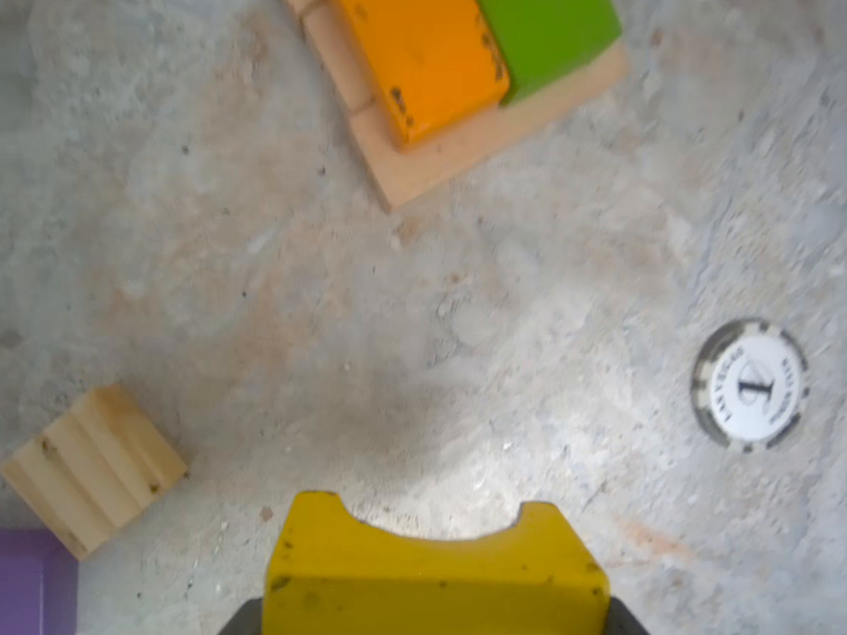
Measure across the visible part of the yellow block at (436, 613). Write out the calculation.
Actual size ≈ 5.6 cm
Edge pixels: (263, 609), (605, 618)
Size in the image = √((605 − 263)² + (618 − 609)²) = 342 px
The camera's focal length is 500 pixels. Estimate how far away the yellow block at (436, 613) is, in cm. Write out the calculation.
Distance from the camera = focal length × actual size ÷ size in the image = 500 × 5.6 ÷ 342 = 8.2 cm
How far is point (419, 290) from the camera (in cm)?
14.8
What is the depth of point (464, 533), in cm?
15.6
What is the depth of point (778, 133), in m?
0.159
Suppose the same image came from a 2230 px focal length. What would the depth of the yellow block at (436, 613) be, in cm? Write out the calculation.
Distance from the camera = focal length × actual size ÷ size in the image = 2230 × 5.6 ÷ 342 = 36.5 cm
